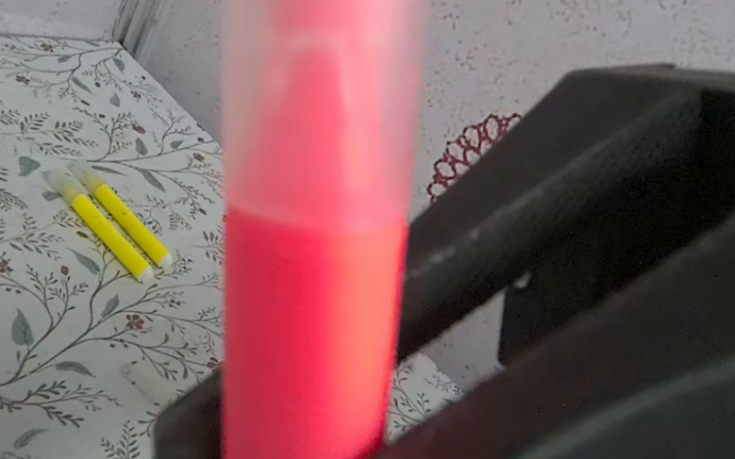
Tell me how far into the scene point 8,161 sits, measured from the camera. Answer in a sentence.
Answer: The distance from the camera to point 8,161 is 21.4 in.
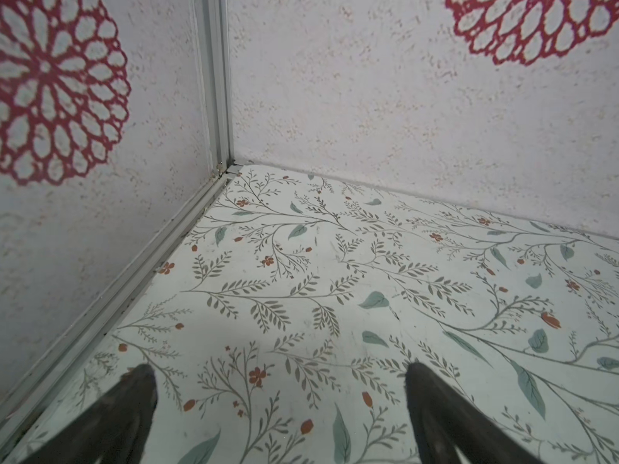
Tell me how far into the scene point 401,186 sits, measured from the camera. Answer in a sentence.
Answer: The distance from the camera to point 401,186 is 18.1 in.
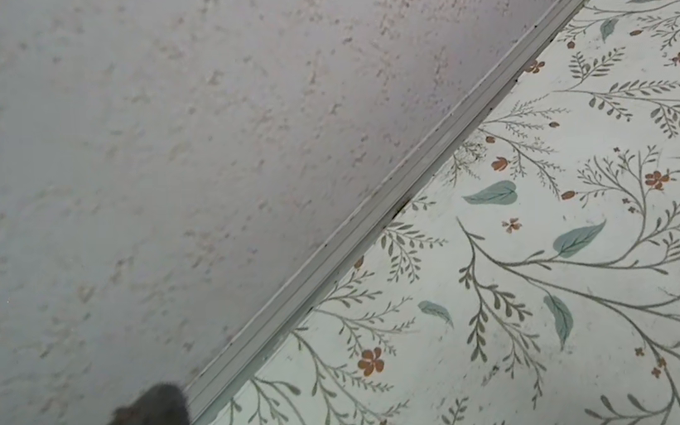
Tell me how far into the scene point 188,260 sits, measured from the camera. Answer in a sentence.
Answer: The distance from the camera to point 188,260 is 14.8 in.
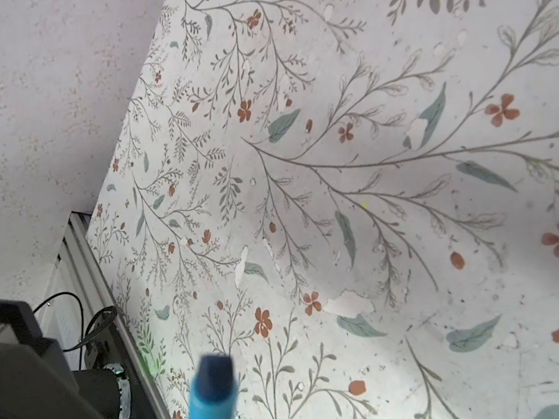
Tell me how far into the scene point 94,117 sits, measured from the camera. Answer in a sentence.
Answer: The distance from the camera to point 94,117 is 22.2 in.
